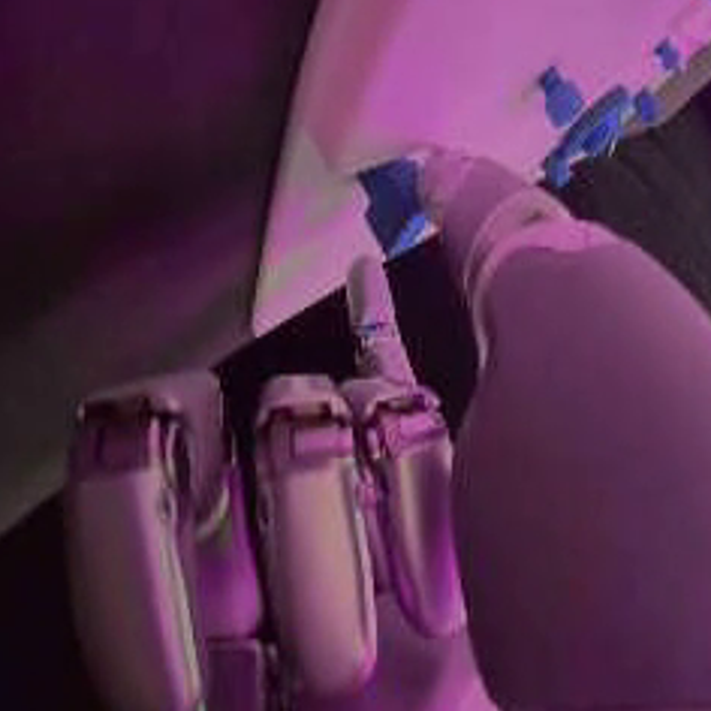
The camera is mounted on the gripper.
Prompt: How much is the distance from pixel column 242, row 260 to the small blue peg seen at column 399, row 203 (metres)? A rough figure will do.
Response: Around 0.06 metres.

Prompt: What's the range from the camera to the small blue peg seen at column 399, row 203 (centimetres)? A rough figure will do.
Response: Around 12 centimetres.

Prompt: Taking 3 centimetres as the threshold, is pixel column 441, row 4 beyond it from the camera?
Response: Yes.

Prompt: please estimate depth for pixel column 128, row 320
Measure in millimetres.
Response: Around 128 millimetres.

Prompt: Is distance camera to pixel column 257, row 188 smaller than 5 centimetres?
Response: No.

